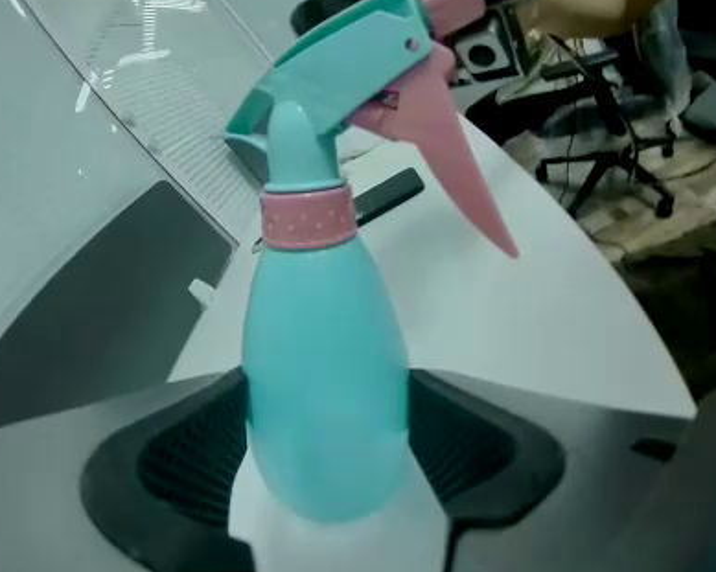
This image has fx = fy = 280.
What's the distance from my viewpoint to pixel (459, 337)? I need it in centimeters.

20.9 centimeters

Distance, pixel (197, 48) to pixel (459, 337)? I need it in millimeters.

1252 millimeters

